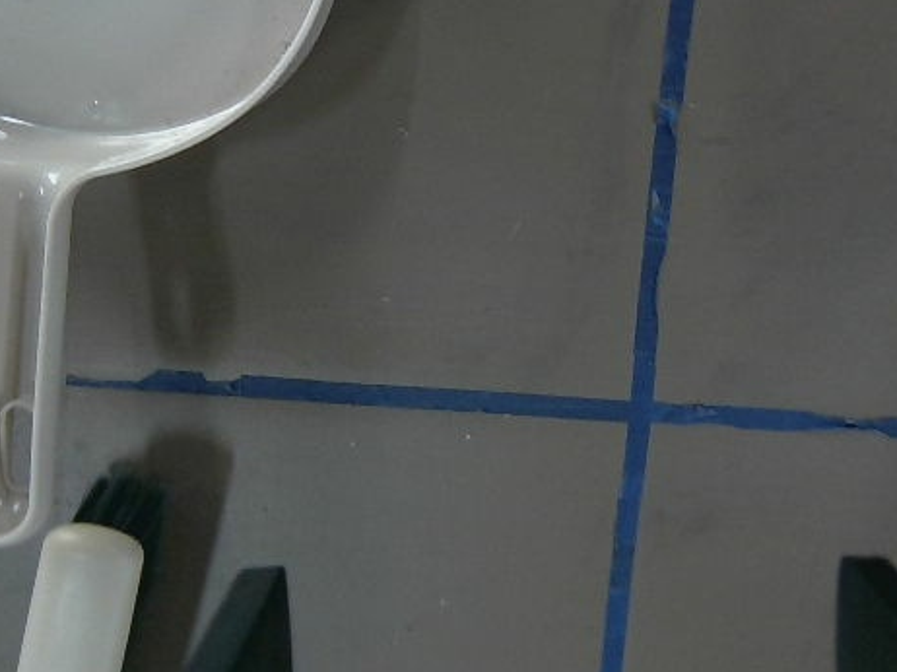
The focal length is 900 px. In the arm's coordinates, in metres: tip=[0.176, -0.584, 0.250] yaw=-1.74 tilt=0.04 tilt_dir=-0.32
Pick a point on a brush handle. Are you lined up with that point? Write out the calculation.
Brush handle: at (86, 585)
Spot straight below the gripper: (514, 342)
Offset right in the picture: about -0.178 m
Offset up in the picture: about -0.087 m
Picture right, in the arm's axes = (cos(yaw), sin(yaw)) = (cos(-1.74), sin(-1.74)) = (-0.168, -0.986)
Picture up, in the arm's axes = (-sin(yaw), cos(yaw)) = (0.986, -0.168)
Move = offset right * picture right + offset up * picture up = -0.178 * (-0.168, -0.986) + (-0.087) * (0.986, -0.168) = (-0.056, 0.190) m
New position = tip + move = (0.176, -0.584) + (-0.056, 0.190) = (0.120, -0.394) m
Distance to move = sqrt((-0.056)^2 + 0.190^2) = 0.198 m
Lined up (within 0.02 m)? 0.198 >= 0.02, so no
